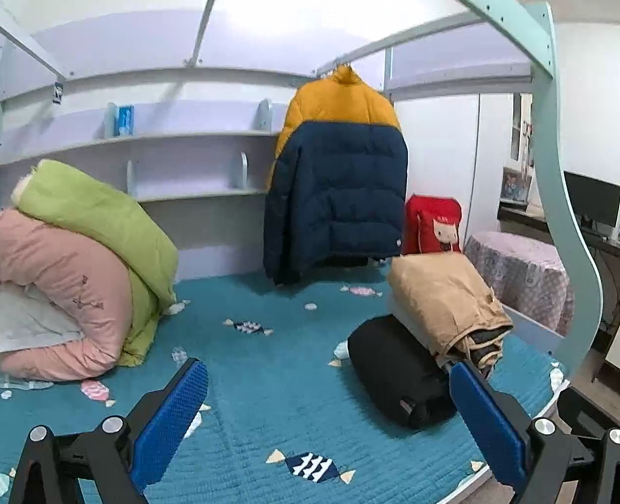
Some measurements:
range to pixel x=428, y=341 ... 0.566 m
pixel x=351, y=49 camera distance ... 1.282 m
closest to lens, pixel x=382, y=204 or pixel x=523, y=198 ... Pixel x=382, y=204
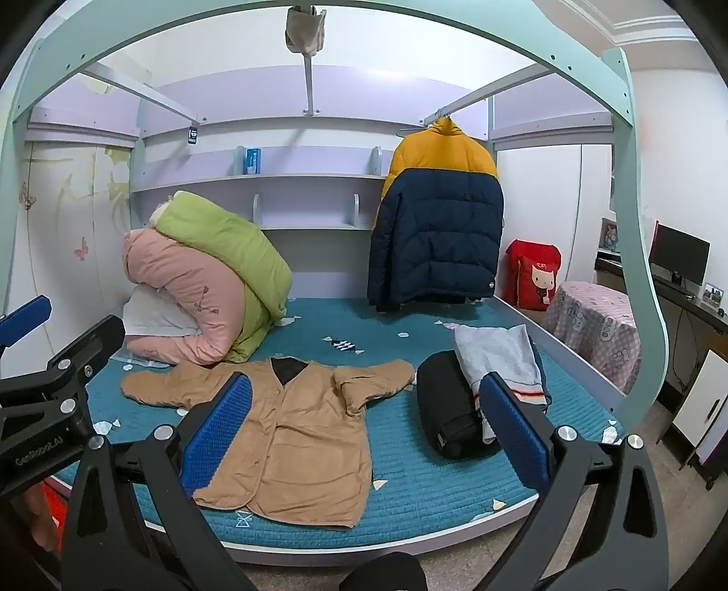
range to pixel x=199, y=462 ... 0.070 m
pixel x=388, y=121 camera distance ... 1.201 m
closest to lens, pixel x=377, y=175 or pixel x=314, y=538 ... Pixel x=314, y=538
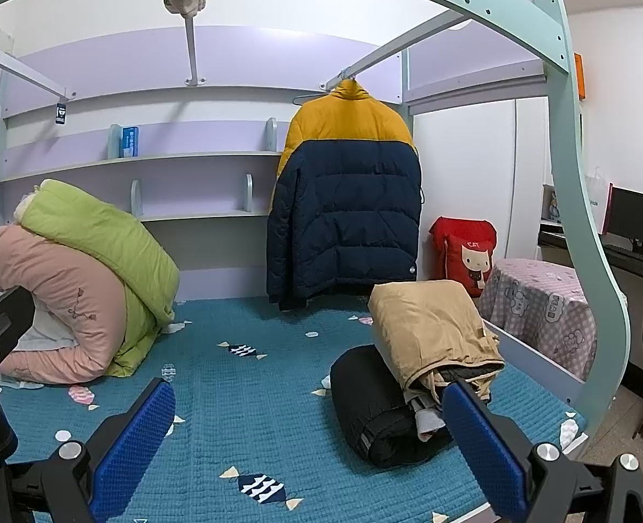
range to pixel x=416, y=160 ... 1.167 m
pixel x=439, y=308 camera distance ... 0.603 m
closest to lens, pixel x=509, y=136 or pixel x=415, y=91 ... Pixel x=415, y=91
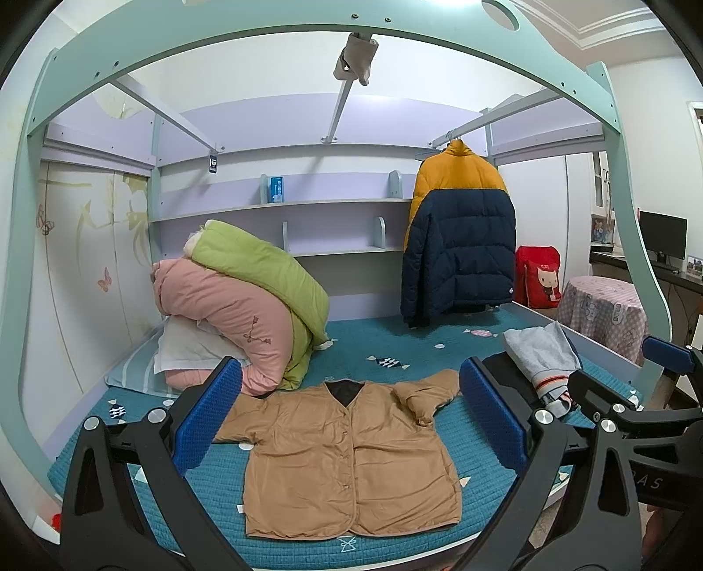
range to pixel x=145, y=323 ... 1.117 m
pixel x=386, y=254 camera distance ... 1.439 m
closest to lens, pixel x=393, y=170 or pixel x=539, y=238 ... Pixel x=393, y=170
